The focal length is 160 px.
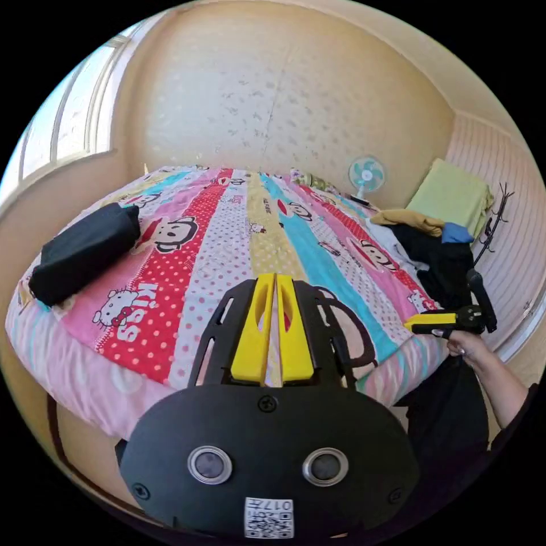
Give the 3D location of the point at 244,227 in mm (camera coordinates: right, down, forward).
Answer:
(-89, -143, 496)

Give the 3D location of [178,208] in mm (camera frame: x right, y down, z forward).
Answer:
(-384, -263, 566)

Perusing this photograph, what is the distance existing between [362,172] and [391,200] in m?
0.85

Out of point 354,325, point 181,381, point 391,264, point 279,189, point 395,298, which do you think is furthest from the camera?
point 279,189

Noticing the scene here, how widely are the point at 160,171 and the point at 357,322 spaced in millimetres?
1841

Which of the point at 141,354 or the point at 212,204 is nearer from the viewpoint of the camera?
the point at 141,354

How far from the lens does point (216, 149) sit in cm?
135.3

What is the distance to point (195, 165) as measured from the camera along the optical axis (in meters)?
1.39

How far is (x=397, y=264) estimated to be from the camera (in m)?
0.59

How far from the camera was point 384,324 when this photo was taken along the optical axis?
0.30 meters

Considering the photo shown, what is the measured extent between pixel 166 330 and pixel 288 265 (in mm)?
295

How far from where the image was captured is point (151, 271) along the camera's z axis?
28.9cm

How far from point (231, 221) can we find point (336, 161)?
66.46 inches

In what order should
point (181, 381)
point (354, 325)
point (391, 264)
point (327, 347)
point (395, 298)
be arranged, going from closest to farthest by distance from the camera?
point (327, 347) → point (181, 381) → point (354, 325) → point (395, 298) → point (391, 264)

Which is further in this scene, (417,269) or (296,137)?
(296,137)

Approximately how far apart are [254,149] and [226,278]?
1.69 meters

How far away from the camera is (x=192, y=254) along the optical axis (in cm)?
35.5

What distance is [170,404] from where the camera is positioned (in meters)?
0.04

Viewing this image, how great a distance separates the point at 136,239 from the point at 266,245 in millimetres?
378

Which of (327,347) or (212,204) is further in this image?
(212,204)

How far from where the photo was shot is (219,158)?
1413 mm

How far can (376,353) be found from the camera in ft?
0.78

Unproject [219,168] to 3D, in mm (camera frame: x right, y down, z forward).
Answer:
(-559, -1089, 1440)
